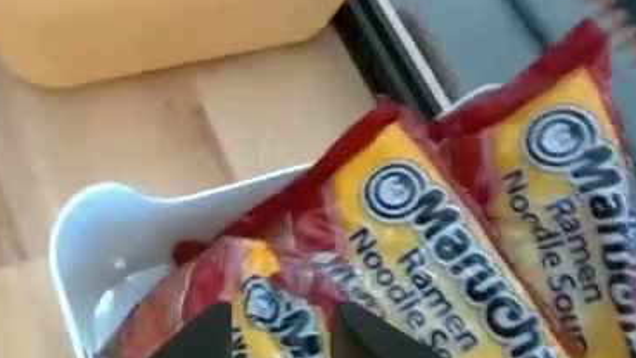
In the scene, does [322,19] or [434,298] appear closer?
[434,298]

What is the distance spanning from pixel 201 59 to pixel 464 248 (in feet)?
0.535

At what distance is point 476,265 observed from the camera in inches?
7.46

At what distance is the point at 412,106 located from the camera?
31.5 cm

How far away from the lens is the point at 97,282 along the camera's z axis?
204mm

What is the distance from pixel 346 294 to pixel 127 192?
0.077m

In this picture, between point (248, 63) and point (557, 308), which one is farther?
point (248, 63)

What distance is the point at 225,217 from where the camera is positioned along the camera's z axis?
221 millimetres

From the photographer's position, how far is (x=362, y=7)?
33.4cm

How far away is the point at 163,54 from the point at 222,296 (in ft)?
0.456

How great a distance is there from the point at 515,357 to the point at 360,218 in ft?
0.215

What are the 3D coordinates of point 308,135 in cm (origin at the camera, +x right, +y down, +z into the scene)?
(-0.6, -2.2, 30.3)

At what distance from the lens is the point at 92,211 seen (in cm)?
16.3

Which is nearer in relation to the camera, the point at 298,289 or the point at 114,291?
the point at 298,289

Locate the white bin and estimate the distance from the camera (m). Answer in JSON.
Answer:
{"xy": [95, 255], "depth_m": 0.185}

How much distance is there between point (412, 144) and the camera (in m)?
0.208

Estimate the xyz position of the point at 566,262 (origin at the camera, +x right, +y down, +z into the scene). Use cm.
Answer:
(8.3, 2.9, 20.3)

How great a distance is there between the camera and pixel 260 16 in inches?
10.66
